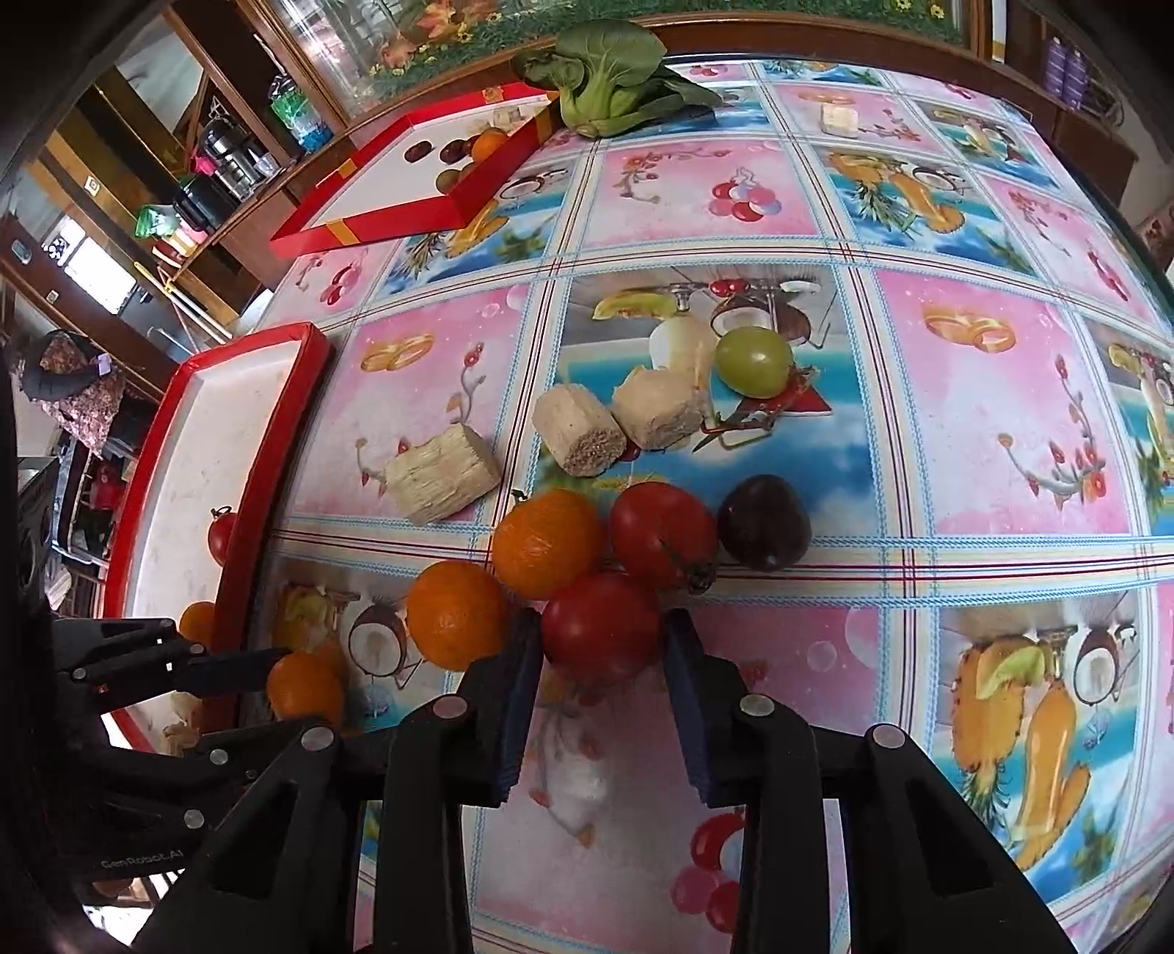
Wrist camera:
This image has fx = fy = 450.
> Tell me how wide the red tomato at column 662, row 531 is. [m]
It measures about 0.030m.
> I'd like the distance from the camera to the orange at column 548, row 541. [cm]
I'd estimate 12.4cm.
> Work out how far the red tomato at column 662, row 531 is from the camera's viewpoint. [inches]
4.6in.
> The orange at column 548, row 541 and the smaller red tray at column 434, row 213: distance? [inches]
I get 10.2in.
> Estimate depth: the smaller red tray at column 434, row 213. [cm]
I'd estimate 24.5cm.
